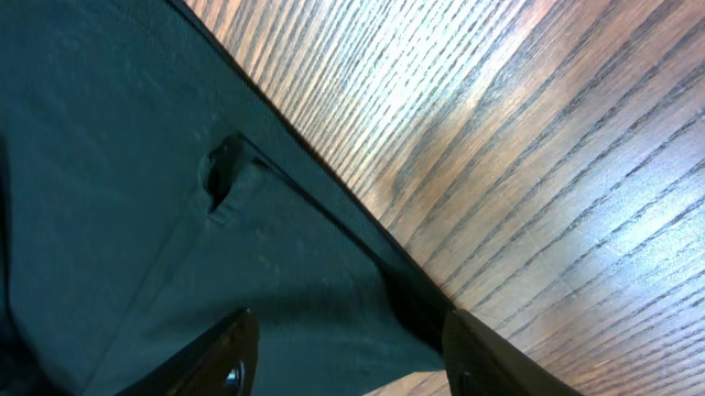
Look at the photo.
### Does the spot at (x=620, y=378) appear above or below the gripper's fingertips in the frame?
below

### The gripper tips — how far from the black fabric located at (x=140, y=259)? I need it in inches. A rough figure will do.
roughly 8 inches

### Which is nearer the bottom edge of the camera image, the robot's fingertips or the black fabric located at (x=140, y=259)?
the robot's fingertips

